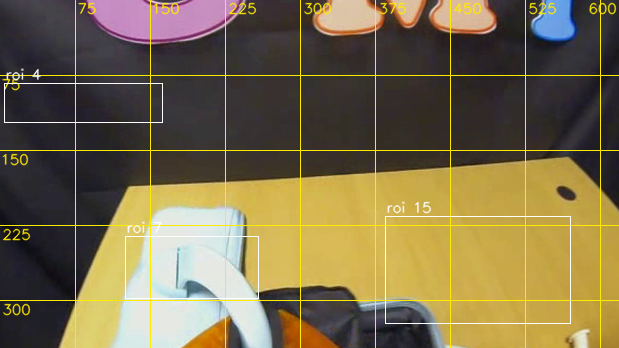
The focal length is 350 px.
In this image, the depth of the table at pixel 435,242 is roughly 22.8 inches.
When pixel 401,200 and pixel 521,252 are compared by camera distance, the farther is pixel 401,200.
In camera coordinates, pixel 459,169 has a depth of 30.1 inches.
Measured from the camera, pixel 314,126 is 26.9 inches away.
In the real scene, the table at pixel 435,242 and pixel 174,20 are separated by 24.8 inches, point to point.
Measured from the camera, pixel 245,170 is 29.4 inches away.
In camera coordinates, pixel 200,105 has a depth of 24.5 inches.
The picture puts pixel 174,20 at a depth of 19.4 inches.
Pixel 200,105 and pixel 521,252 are 27.2 inches apart.
